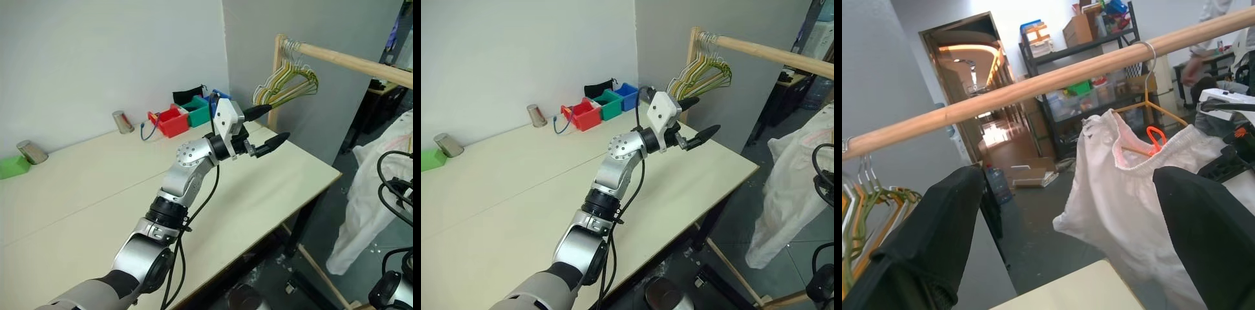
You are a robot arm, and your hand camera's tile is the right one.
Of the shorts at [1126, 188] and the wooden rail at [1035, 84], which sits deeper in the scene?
shorts
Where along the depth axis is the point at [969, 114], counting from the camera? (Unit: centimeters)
33.6
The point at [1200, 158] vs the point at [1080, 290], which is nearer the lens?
point at [1200, 158]
